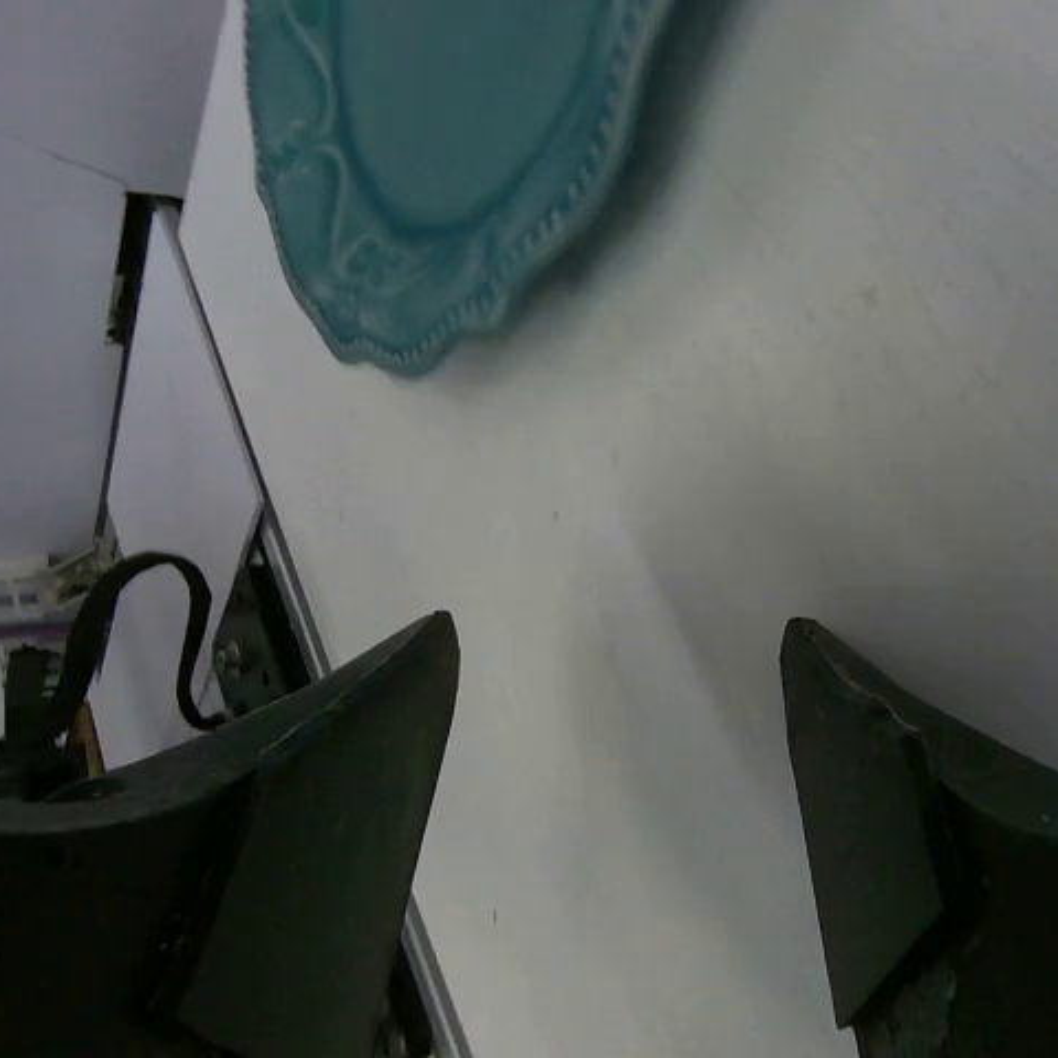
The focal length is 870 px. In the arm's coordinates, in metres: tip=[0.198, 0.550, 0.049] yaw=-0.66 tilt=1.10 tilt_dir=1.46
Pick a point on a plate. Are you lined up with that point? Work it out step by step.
Plate: at (444, 137)
Going straight down, the gripper lands at: (703, 628)
Error right in the image ≈ -0.074 m
Error up in the image ≈ 0.111 m
Image right, in the arm's axes = (cos(yaw), sin(yaw)) = (cos(-0.66), sin(-0.66)) = (0.790, -0.613)
Image up, in the arm's axes = (-sin(yaw), cos(yaw)) = (0.613, 0.790)
Move = error right × image right + error up × image up = -0.074 × (0.790, -0.613) + 0.111 × (0.613, 0.790) = (0.010, 0.133) m
New position = tip + move = (0.198, 0.550) + (0.010, 0.133) = (0.208, 0.683) m
Distance to move = √(0.010² + 0.133²) = 0.133 m
Lined up (within 0.02 m)? 0.133 ≥ 0.02, so no
